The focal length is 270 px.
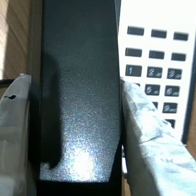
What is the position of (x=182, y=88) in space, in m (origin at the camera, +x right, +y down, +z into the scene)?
(0.068, -0.008, 0.240)

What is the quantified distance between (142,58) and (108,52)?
0.12 m

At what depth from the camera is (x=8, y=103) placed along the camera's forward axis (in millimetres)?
92

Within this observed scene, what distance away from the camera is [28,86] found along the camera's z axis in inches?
4.12

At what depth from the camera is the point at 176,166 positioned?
0.247 feet

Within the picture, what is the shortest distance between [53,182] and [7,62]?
0.570ft

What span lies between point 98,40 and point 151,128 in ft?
0.13

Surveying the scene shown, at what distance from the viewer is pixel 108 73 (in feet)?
0.34

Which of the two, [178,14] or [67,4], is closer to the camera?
[67,4]

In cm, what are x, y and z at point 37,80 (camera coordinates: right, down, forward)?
(-2.2, -0.7, 9.8)

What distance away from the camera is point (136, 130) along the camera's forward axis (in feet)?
0.29

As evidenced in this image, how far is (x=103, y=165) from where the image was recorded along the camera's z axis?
9.2 cm

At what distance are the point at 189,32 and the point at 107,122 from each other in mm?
163

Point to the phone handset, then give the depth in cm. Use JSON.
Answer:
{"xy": [79, 83], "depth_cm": 9.9}

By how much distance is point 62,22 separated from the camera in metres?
0.10

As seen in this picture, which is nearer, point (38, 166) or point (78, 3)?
point (38, 166)

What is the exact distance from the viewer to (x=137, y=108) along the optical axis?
0.10m

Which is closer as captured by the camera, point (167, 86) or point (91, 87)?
point (91, 87)
